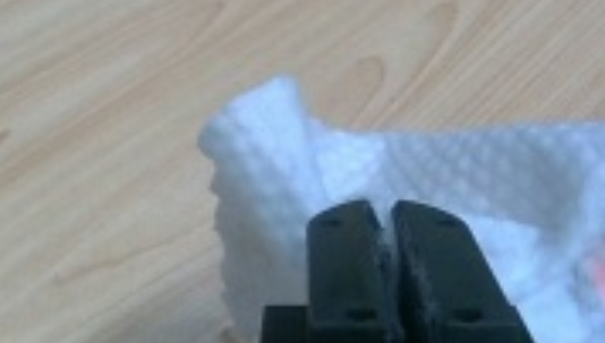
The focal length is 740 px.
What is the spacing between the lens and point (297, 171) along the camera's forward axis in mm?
105

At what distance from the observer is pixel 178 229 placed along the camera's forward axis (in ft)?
0.72

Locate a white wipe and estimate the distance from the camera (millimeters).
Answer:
(593, 219), 103 millimeters

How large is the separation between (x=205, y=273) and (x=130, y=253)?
0.075ft

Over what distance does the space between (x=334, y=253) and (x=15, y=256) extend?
0.483ft

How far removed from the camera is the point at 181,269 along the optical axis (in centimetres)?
20.9

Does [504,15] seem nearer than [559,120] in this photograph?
No

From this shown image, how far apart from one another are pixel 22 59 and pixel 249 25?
82mm

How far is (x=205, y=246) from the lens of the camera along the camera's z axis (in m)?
0.21

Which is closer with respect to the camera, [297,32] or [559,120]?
[559,120]

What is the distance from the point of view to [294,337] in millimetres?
85

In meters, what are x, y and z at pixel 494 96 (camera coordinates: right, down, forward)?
(0.069, -0.026, 0.268)

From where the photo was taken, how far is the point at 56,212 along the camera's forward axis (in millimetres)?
220

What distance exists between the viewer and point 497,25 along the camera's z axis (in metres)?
0.30

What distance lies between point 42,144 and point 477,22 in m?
0.17

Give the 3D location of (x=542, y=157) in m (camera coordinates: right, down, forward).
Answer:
(0.034, -0.002, 0.104)

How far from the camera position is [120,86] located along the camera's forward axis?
10.17 inches
